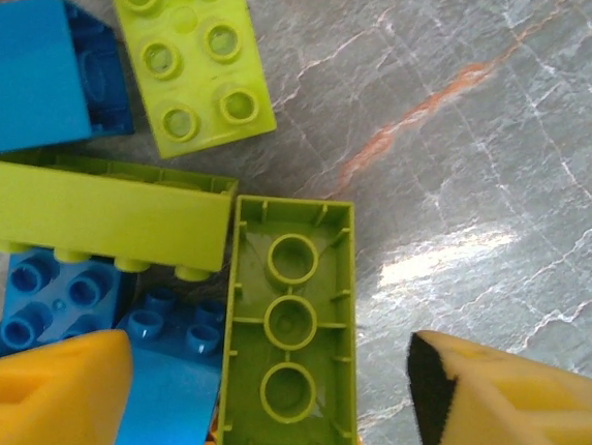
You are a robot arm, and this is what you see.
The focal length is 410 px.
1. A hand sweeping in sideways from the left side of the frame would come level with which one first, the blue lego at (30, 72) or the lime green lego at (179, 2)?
The blue lego.
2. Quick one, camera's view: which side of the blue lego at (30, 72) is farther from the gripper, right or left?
Left.
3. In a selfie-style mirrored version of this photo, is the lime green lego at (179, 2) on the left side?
No.
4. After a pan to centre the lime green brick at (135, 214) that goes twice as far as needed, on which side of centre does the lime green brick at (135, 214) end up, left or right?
Right.
